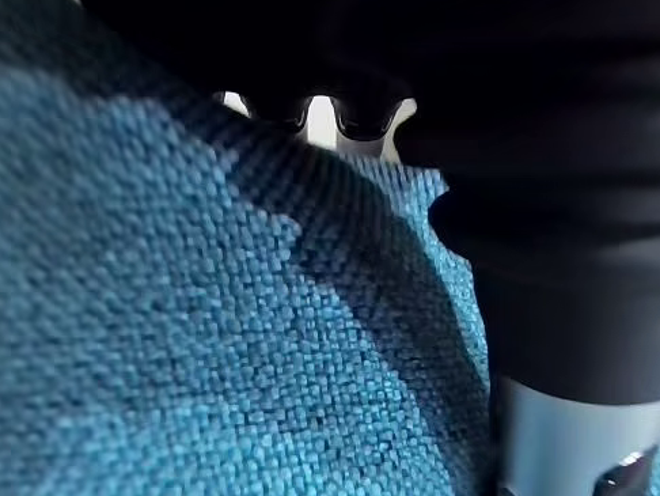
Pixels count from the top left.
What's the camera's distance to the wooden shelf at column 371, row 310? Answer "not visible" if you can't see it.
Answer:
not visible
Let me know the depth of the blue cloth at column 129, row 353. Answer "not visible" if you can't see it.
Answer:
91 mm
